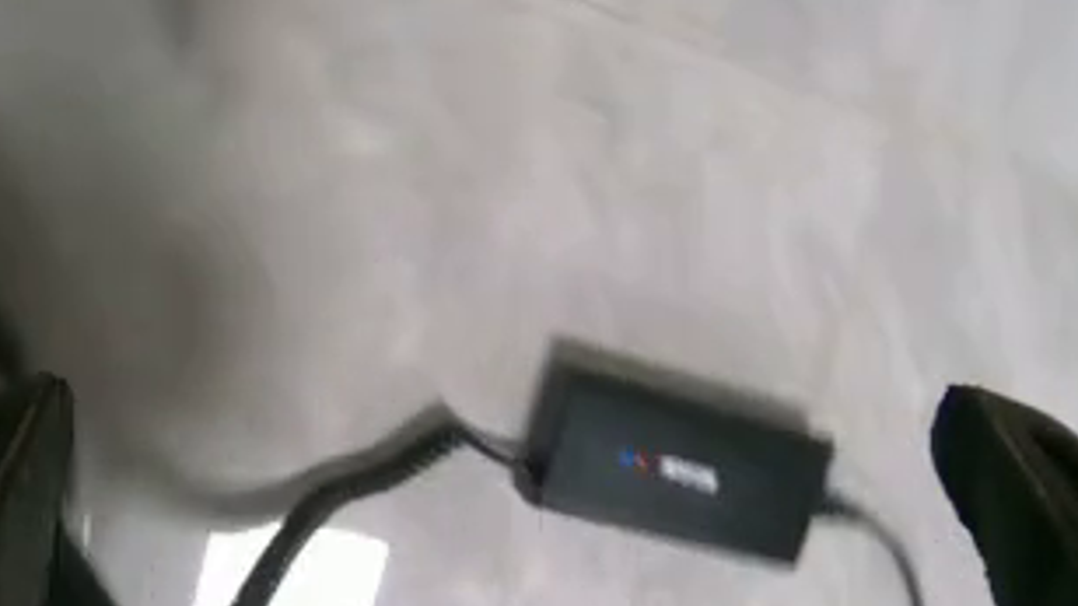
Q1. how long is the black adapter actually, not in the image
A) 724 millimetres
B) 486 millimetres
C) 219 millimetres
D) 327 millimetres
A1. C

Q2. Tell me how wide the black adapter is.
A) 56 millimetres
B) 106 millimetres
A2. B

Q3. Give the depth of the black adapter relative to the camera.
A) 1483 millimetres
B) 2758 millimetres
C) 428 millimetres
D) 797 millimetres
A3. D

